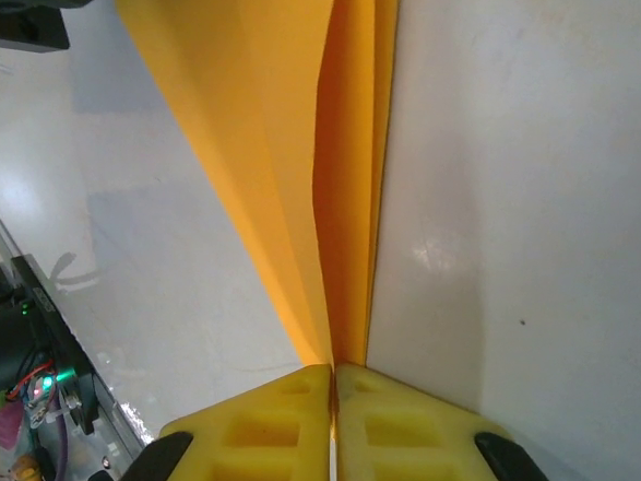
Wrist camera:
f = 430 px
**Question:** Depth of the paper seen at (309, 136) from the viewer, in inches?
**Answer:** Somewhere near 3.2 in.

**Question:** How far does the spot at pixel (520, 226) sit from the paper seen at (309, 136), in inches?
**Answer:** Roughly 1.6 in.

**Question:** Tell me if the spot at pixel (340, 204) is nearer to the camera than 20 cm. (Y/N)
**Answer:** Y

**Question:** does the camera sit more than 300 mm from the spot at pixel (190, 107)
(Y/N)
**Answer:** N

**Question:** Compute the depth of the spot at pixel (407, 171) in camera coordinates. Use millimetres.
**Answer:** Its depth is about 69 mm.

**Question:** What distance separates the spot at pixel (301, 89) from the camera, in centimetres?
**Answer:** The spot at pixel (301, 89) sits about 7.9 cm away.

